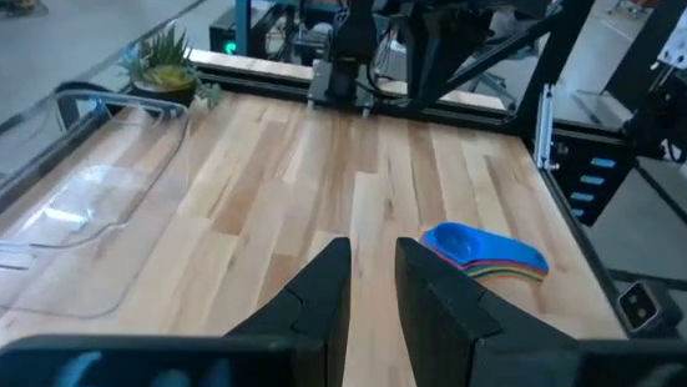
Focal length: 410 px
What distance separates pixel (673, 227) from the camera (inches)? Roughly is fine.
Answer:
approx. 90 in
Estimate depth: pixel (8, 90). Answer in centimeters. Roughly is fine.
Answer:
approx. 246 cm
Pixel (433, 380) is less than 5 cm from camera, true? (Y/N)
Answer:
N
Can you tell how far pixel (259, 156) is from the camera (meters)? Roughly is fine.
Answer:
approx. 0.63 m
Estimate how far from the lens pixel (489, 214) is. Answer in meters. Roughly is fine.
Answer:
approx. 0.59 m
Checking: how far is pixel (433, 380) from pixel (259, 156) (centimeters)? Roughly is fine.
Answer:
approx. 58 cm
